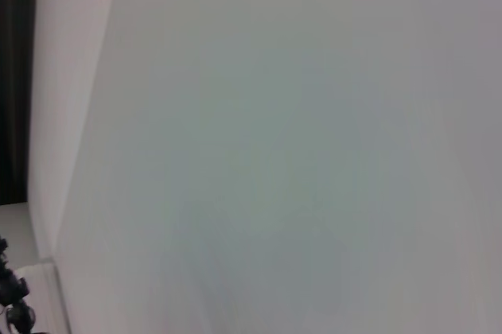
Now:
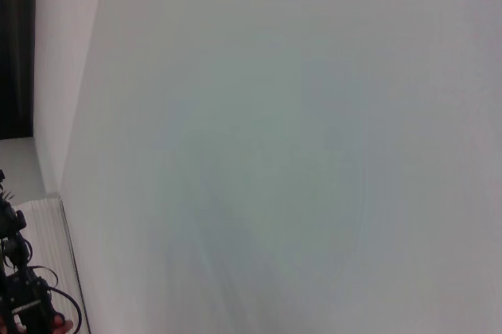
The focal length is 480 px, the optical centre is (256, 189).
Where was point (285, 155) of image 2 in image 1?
[277, 214]
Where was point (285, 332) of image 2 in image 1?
out of view
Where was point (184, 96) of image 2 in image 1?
[180, 161]
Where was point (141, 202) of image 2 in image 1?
[138, 263]
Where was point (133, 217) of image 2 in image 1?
[130, 278]
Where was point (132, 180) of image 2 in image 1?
[130, 242]
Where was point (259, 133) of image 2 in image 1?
[252, 195]
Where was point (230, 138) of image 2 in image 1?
[225, 199]
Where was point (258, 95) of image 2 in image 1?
[249, 160]
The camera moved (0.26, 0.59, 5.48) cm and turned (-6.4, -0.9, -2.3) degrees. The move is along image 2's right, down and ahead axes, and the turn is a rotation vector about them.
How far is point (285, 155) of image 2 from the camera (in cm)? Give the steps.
Same point in image 1: (277, 214)
Lens distortion: small
Corrected for the turn = (277, 214) rotated by (6.4, 0.9, 2.3) degrees = (285, 161)
Shift in y = 161 - 155 = 6 px, too small to triangulate
Depth ≈ 71.5 cm
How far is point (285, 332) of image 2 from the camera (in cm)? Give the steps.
Same point in image 1: out of view, so can't triangulate
Depth ≈ 78.7 cm
